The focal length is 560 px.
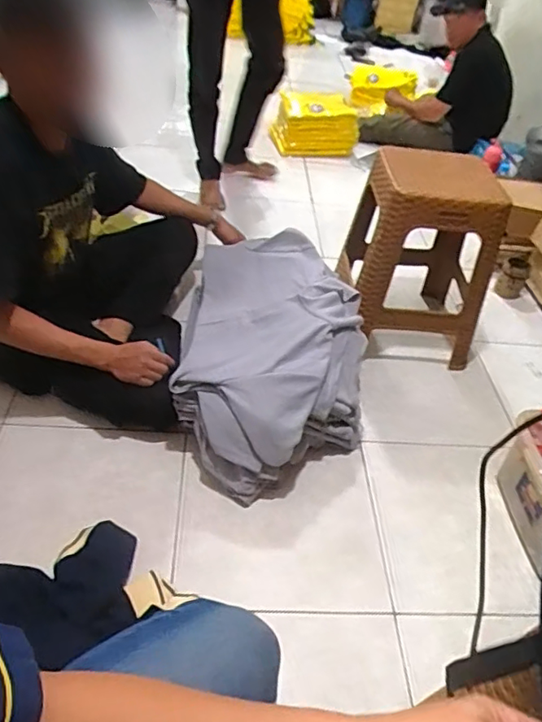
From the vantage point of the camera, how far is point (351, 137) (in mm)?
2727

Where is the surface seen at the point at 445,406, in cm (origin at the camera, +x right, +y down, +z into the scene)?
(44.4, 11.7, 142.7)

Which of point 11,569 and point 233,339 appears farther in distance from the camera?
point 233,339

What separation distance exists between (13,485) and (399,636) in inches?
31.49

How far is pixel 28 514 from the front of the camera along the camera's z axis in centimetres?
109.2

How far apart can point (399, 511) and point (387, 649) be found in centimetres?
28.4

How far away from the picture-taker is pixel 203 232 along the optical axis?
1.73 metres

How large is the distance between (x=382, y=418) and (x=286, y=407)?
1.089 feet

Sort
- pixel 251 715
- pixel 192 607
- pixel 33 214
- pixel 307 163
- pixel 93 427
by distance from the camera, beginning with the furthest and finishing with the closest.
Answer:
1. pixel 307 163
2. pixel 93 427
3. pixel 33 214
4. pixel 192 607
5. pixel 251 715

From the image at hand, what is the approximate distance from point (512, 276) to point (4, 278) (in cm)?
150.2

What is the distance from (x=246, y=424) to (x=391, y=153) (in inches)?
32.63

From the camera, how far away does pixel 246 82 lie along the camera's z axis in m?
2.16

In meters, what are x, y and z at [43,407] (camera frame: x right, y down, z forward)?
(-0.523, 0.108, 1.289)

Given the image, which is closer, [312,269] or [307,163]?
[312,269]

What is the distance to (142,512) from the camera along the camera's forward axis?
1.11 m

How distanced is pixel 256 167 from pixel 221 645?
2.16 m

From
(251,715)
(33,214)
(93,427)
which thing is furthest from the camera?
(93,427)

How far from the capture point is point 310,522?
1118 mm

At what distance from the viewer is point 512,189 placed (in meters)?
2.16

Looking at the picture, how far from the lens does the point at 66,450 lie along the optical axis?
4.063ft

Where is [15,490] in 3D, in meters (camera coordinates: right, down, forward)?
(-0.519, 0.263, 1.136)

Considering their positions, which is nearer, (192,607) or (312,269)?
(192,607)

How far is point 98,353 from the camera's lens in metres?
1.19
